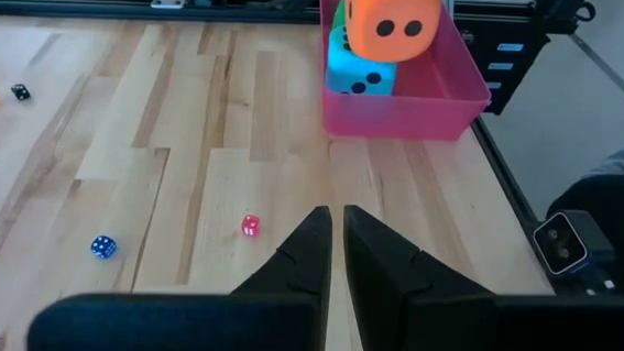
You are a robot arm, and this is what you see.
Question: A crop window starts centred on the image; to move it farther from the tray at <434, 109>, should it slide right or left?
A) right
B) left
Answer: B

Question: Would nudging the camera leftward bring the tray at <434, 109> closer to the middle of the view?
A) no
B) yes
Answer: A

